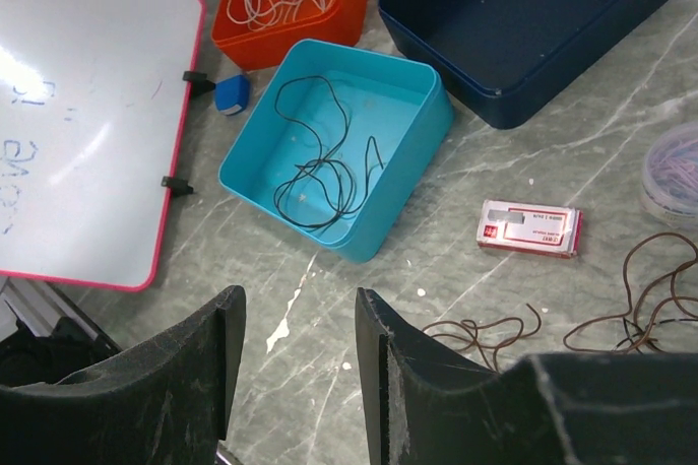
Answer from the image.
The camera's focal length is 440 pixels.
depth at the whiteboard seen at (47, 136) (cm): 54.0
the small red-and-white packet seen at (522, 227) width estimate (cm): 3.8
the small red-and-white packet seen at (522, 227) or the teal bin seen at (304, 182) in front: small red-and-white packet
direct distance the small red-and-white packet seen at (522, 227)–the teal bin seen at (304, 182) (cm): 22.9
